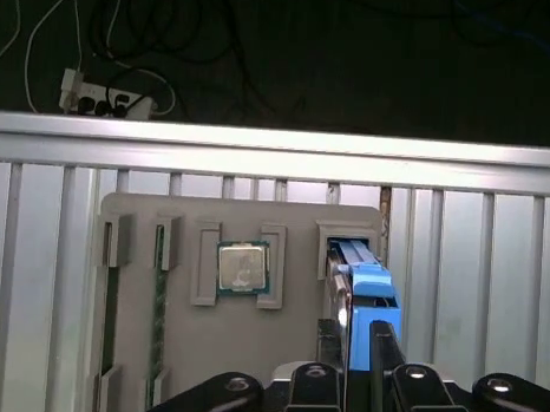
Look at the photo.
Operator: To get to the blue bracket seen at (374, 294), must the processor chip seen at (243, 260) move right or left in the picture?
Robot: right
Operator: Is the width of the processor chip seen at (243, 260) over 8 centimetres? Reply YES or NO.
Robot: NO
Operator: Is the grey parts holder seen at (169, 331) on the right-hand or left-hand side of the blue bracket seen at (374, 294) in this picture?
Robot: left
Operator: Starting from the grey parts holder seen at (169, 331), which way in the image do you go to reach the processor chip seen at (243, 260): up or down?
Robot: up
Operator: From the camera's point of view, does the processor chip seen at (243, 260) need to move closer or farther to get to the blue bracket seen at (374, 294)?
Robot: closer
